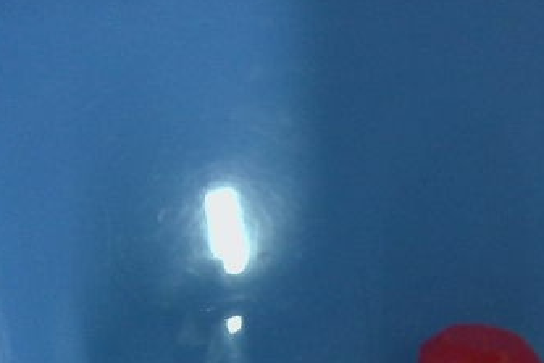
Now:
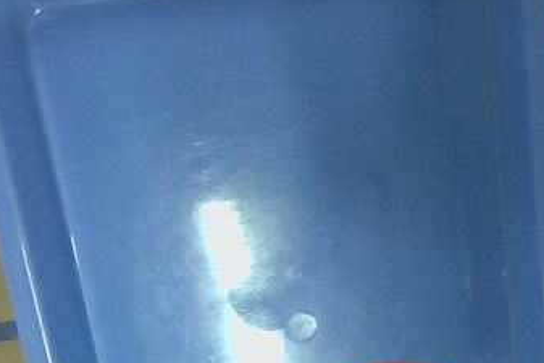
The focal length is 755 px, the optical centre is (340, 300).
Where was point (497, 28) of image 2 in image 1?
out of view
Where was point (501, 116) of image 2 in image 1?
out of view
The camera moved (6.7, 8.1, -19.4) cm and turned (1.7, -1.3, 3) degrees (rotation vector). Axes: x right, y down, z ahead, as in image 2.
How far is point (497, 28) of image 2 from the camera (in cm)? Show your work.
In image 1: out of view, so can't triangulate
Depth by eye ~ 35.9 cm
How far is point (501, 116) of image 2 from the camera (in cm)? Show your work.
In image 1: out of view, so can't triangulate
Depth by eye ~ 37.4 cm
